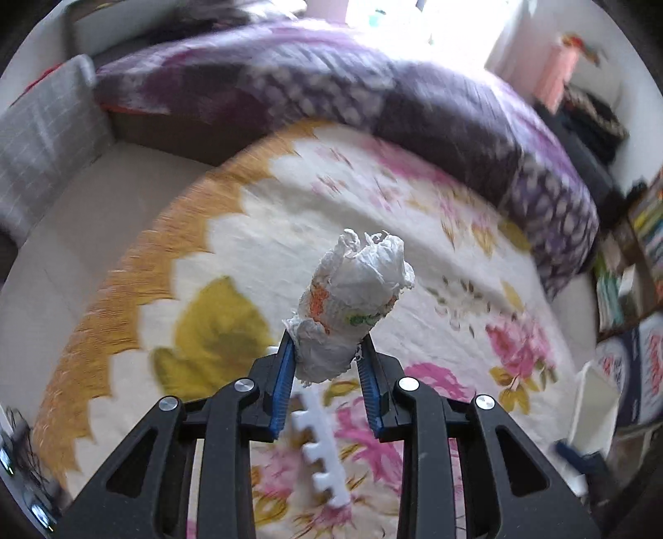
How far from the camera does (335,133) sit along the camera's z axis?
37.3 cm

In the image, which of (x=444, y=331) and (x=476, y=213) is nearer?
(x=444, y=331)

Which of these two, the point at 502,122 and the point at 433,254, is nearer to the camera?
the point at 433,254

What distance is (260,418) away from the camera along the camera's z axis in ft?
0.210

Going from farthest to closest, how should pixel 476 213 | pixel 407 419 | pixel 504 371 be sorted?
pixel 476 213
pixel 504 371
pixel 407 419

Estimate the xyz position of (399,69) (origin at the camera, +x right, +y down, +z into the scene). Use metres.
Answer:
(0.147, -0.410, 0.374)

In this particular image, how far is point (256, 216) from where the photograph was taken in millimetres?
271

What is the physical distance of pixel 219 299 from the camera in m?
0.220

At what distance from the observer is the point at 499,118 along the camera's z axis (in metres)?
0.367

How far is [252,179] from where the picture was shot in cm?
29.6

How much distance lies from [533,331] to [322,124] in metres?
0.457

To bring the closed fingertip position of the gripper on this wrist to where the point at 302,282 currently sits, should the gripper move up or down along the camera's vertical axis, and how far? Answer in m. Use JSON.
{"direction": "up", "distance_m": 0.027}

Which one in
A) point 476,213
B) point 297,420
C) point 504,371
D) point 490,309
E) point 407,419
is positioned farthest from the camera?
point 476,213

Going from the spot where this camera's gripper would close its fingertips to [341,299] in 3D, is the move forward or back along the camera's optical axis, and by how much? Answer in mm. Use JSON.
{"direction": "back", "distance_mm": 32}

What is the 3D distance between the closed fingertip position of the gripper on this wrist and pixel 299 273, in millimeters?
121

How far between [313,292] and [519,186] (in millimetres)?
439

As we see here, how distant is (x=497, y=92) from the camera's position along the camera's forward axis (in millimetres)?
564

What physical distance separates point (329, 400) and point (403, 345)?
8.3 centimetres

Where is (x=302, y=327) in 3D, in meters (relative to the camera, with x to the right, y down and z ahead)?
(-0.010, 0.022, 0.103)

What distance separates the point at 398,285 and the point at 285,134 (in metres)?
0.365

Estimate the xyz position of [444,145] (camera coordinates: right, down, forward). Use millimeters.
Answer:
(195, -214, 352)

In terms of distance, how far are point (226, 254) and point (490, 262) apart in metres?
0.310

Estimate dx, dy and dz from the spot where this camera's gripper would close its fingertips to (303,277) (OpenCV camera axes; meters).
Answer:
(-0.022, -0.032, 0.111)

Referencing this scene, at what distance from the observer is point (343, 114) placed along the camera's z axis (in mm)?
384

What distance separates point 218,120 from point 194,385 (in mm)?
552

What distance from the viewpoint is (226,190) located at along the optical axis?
0.286 metres
